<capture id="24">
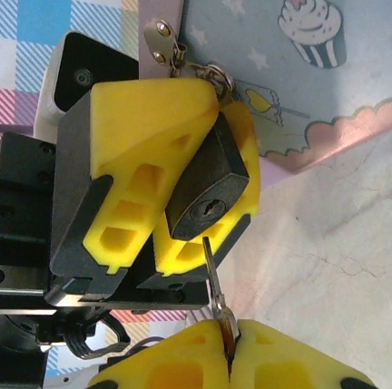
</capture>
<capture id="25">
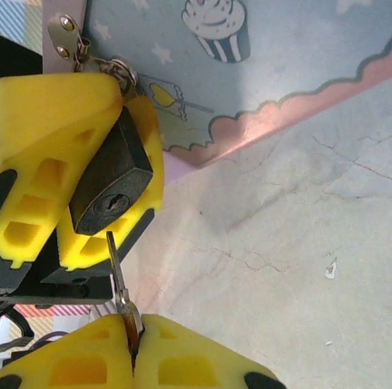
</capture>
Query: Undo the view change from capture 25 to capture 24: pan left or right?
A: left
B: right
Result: B: right
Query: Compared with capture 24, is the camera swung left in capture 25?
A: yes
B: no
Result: B: no
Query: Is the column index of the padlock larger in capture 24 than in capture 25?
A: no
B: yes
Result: B: yes
